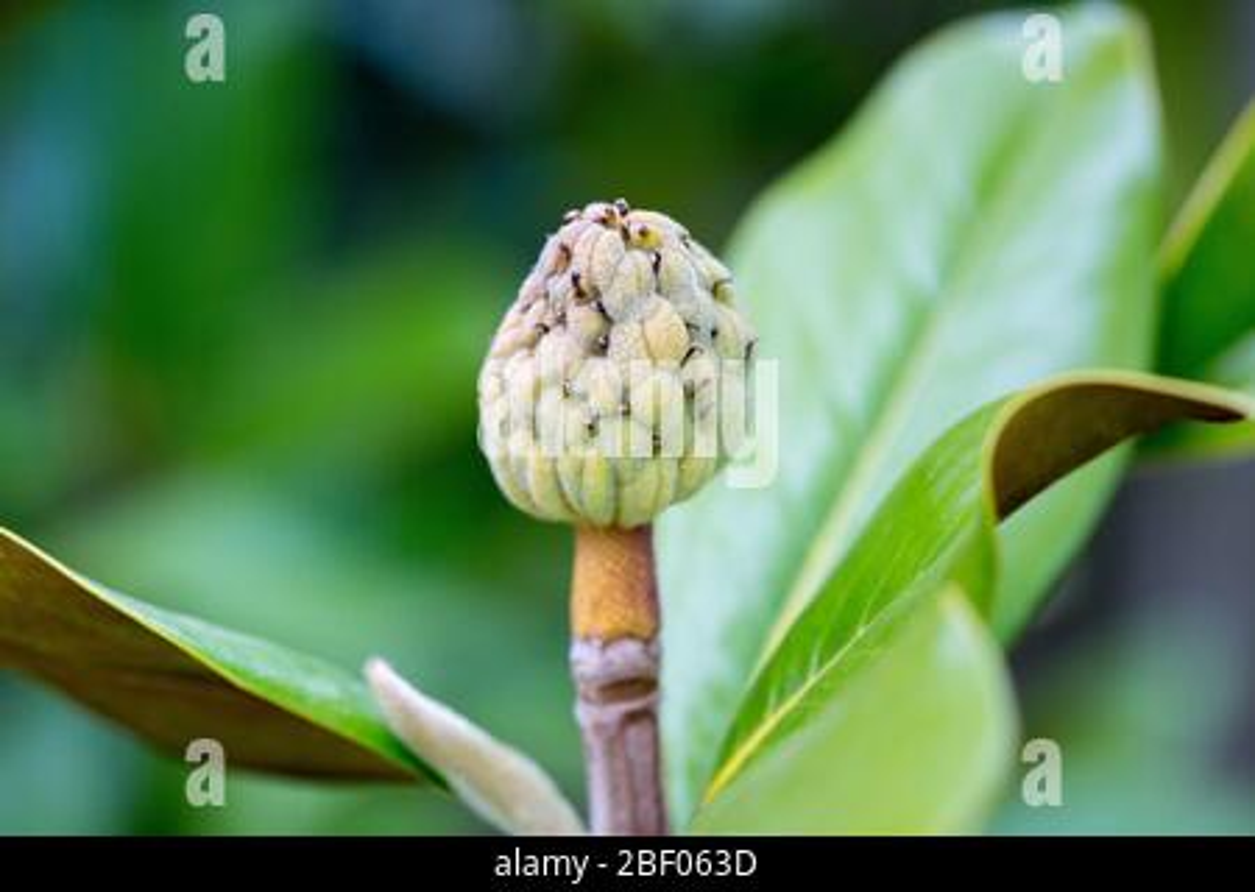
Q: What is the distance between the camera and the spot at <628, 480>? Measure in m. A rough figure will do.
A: roughly 0.52 meters
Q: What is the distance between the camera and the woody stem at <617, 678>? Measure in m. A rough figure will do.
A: roughly 0.54 meters
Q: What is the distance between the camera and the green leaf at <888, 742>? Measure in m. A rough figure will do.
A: roughly 0.45 meters
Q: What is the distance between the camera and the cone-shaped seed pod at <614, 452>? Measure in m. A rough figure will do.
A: roughly 0.52 meters
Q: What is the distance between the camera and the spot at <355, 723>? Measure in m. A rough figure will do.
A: roughly 0.56 meters
